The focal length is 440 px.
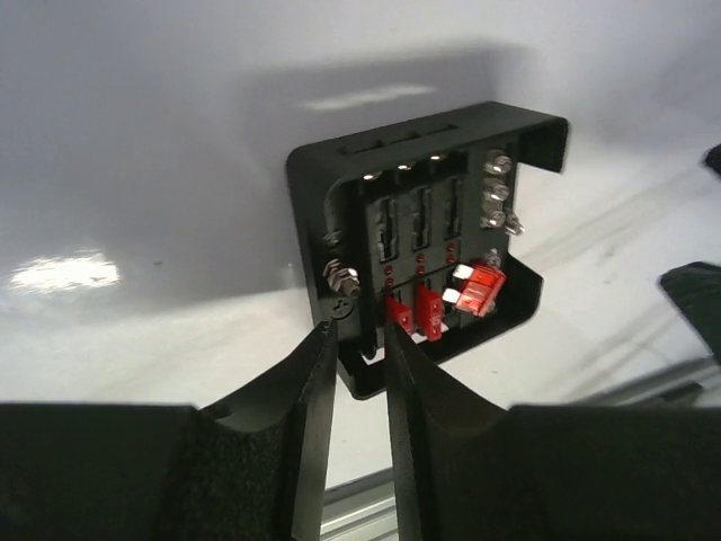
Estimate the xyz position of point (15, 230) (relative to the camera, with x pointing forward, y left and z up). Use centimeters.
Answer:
(11.6, 9.2, 1.1)

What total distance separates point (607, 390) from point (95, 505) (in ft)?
1.41

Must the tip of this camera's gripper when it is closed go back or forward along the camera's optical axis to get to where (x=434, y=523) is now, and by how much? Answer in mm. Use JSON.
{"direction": "back", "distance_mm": 78}

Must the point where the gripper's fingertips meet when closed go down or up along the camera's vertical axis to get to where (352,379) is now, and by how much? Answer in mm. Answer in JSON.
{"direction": "down", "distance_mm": 21}

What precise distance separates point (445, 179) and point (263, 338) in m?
0.09

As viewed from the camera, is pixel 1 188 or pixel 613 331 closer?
pixel 1 188

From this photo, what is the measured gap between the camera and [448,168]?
0.462 ft

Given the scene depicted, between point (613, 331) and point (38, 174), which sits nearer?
point (38, 174)

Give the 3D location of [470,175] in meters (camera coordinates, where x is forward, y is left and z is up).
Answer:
(0.142, -0.035, 0.031)

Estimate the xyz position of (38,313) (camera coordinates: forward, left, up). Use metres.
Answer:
(0.129, 0.095, -0.012)

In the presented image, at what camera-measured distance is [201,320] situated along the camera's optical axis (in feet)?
0.51

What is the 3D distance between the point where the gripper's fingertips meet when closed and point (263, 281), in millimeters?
34

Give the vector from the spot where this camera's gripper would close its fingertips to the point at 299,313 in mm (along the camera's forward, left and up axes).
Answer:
(24, 18, 2)

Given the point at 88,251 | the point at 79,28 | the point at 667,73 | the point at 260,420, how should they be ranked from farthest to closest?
the point at 667,73 > the point at 88,251 > the point at 79,28 > the point at 260,420

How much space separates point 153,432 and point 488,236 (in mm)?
146

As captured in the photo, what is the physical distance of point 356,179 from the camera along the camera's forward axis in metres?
0.13

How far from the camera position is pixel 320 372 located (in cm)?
11.0

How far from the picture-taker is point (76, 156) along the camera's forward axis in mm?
115

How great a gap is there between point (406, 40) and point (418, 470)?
0.13 m

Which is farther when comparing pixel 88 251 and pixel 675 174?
pixel 675 174

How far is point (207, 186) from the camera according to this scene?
13.5cm

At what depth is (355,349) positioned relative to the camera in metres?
0.16

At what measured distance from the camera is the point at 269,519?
0.07m

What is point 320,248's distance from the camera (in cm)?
14.1

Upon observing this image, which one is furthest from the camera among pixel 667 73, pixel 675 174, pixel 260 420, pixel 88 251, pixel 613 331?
pixel 613 331

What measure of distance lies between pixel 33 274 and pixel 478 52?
16.0 centimetres

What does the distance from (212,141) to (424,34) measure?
0.08 m
